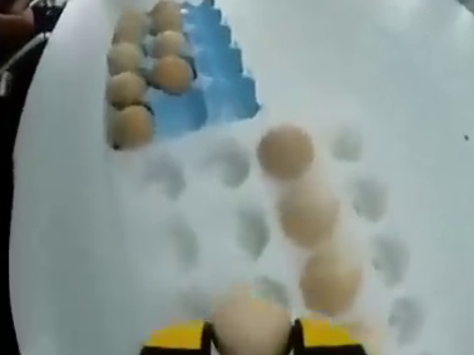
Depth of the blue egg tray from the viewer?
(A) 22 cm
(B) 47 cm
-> (A) 22 cm
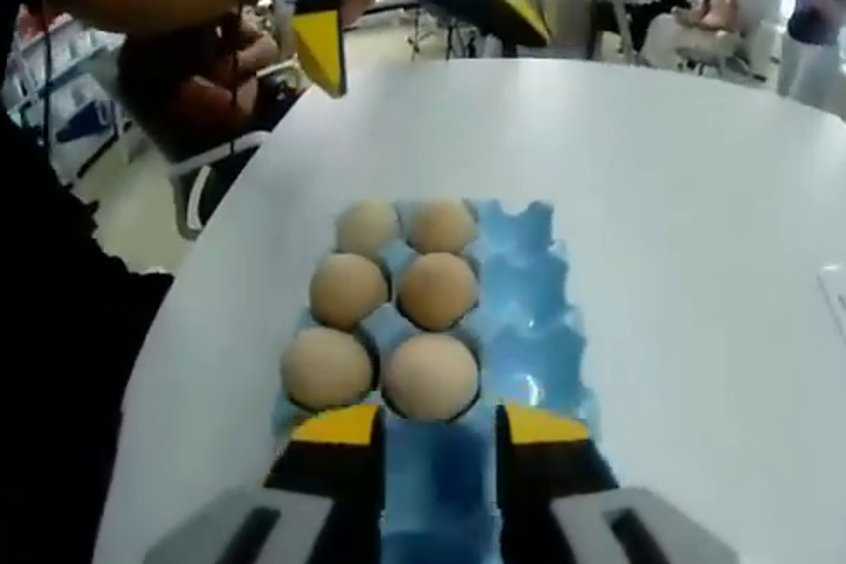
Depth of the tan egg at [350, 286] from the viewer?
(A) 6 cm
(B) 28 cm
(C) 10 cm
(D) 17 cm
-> (D) 17 cm
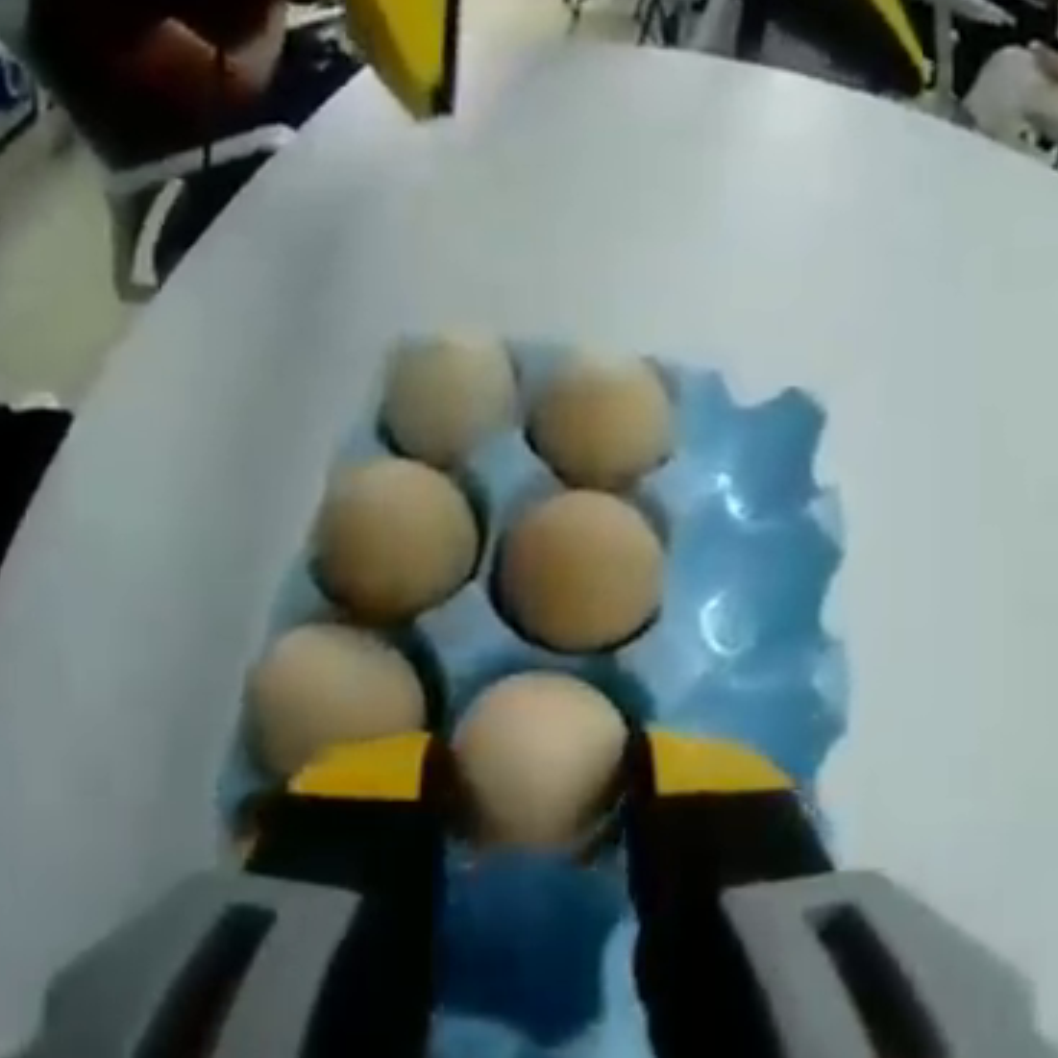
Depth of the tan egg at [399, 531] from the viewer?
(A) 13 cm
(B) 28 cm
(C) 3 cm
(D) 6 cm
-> (A) 13 cm
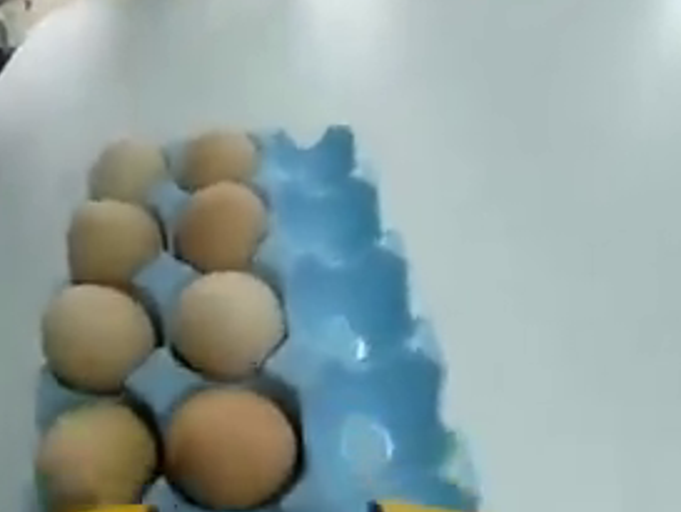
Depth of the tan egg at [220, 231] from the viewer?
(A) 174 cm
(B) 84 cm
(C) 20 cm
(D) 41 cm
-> (C) 20 cm
